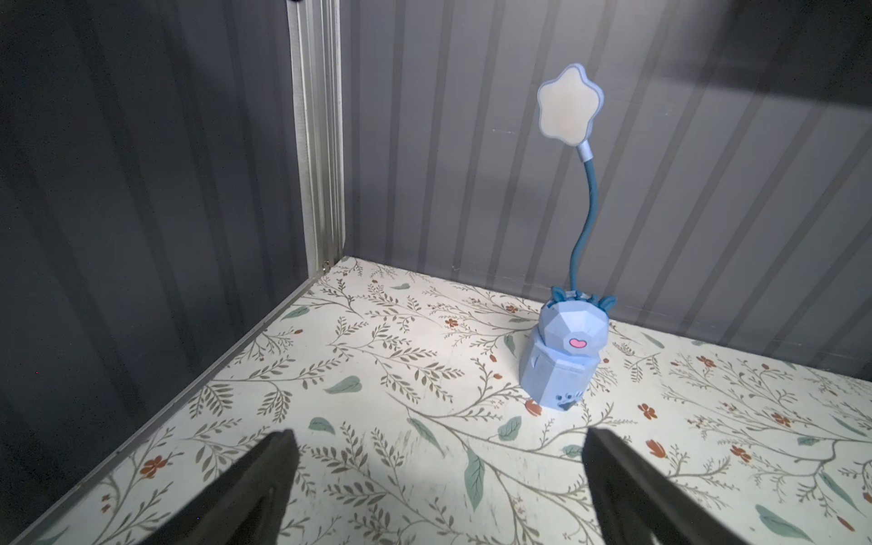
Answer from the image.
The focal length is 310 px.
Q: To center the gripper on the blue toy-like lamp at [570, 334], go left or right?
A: Right
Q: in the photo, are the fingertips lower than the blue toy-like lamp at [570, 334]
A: Yes
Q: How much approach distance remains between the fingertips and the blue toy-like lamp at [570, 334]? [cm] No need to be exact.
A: 14 centimeters
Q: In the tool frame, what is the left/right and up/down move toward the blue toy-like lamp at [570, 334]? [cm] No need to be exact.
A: Right: 11 centimeters, then down: 6 centimeters
